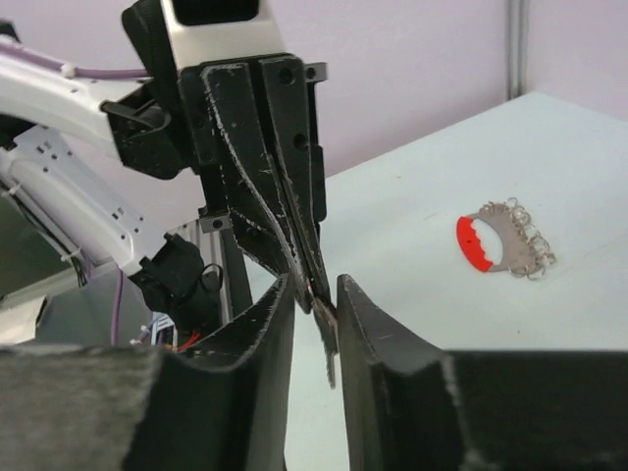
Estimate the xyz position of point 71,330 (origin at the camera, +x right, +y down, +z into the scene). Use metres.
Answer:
(-0.438, 0.163, 0.672)

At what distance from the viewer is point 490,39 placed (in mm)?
784

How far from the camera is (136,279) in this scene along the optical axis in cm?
49.3

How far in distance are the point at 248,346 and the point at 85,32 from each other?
2.307ft

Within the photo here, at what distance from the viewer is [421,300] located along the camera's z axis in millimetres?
497

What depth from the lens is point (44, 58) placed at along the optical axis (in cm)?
33.5

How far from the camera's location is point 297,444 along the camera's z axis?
0.41 metres

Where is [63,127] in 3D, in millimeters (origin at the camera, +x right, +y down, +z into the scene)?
(-225, -98, 334)

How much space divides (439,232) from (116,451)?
587 millimetres

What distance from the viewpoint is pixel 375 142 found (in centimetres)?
84.7

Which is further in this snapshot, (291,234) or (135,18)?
(135,18)

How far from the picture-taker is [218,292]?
602 mm

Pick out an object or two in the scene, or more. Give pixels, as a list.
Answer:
- dark key [328,339]
- keyring [501,241]

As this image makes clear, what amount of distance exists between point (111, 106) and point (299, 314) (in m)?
0.35

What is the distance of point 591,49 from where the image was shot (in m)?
0.66

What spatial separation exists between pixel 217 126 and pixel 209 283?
45.1 cm

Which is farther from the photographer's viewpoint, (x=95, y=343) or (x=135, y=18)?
(x=95, y=343)

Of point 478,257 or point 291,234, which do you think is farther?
point 478,257
